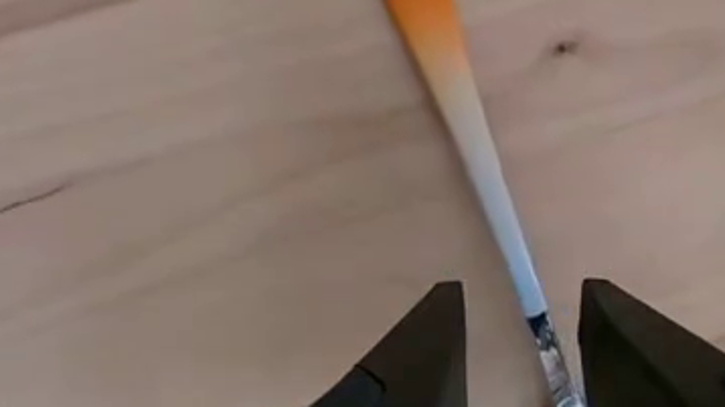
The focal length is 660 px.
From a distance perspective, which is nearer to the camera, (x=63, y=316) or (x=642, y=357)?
(x=642, y=357)

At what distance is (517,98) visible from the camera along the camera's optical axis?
0.120m

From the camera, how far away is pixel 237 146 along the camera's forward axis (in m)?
0.119

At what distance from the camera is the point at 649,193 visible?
123 millimetres

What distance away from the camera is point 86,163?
0.118 m

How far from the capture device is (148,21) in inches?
4.57

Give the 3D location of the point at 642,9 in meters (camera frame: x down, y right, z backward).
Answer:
(-0.037, 0.053, -0.119)

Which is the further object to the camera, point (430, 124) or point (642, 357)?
point (430, 124)

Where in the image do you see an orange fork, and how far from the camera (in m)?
(482, 169), 0.119 m

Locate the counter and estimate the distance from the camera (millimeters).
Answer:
(108, 88), 117 millimeters

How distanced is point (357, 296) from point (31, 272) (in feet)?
0.182

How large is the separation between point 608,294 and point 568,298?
0.098ft

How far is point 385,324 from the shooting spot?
0.123 metres

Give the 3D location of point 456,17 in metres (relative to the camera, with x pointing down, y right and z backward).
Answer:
(-0.033, 0.017, -0.116)

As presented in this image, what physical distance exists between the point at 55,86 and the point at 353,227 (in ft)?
0.180

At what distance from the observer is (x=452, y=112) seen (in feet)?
0.390

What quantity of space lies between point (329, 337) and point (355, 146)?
35 mm

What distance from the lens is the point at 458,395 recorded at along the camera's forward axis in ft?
0.286
